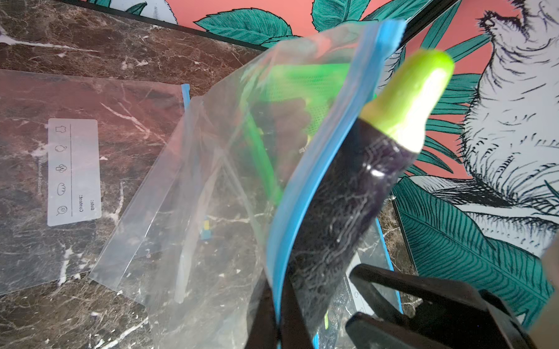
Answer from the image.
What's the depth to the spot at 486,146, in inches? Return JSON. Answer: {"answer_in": 19.1}
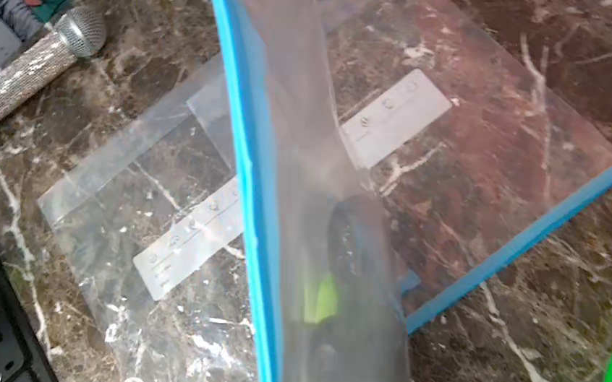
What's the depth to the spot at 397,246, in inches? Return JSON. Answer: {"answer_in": 16.8}
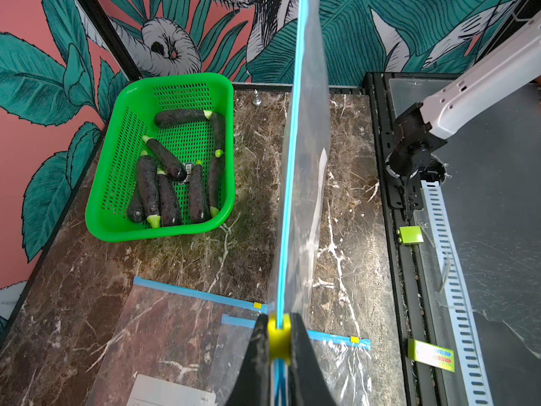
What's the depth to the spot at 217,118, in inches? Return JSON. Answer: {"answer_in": 21.9}
